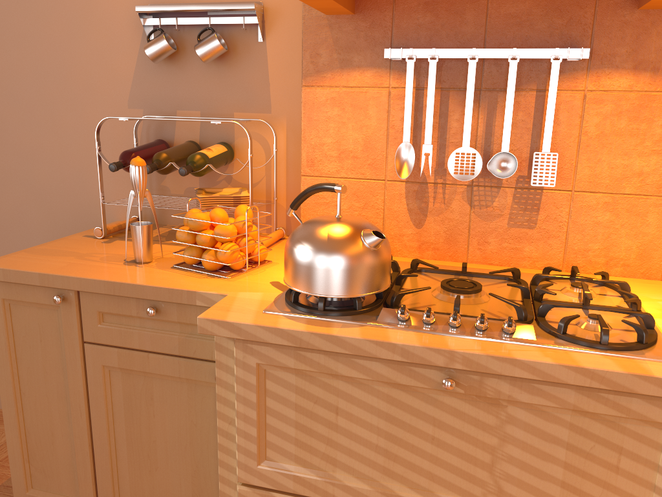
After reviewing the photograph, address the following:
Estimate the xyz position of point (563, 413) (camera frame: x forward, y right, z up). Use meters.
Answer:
(1.05, 0.43, -0.30)

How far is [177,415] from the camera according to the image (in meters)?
1.49

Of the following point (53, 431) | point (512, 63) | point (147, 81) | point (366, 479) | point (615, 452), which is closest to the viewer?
point (615, 452)

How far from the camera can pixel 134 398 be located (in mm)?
1511

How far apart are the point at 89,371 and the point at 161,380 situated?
8.2 inches

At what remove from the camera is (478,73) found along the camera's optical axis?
1.51 meters

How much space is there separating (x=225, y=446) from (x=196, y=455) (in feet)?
0.82

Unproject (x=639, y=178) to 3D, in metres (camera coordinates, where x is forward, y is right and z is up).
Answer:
(1.46, 0.79, 0.18)

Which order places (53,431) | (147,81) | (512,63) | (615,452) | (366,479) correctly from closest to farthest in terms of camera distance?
(615,452)
(366,479)
(512,63)
(53,431)
(147,81)

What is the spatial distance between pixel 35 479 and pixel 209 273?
85 centimetres

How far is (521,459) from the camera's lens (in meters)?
1.10

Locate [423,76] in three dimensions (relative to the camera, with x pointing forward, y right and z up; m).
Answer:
(1.55, 0.25, 0.47)

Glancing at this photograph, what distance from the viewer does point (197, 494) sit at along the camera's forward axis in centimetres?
153

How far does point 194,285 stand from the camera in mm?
1382

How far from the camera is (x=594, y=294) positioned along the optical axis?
1.35m

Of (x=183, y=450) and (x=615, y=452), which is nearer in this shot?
(x=615, y=452)

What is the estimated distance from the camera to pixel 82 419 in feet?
5.13

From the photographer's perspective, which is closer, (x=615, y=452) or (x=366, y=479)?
(x=615, y=452)

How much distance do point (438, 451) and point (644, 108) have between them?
3.22ft

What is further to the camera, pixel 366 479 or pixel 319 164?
pixel 319 164

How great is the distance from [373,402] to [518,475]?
307 millimetres

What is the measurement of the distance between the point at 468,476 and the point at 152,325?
2.70 ft

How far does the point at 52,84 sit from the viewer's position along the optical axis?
2.03m
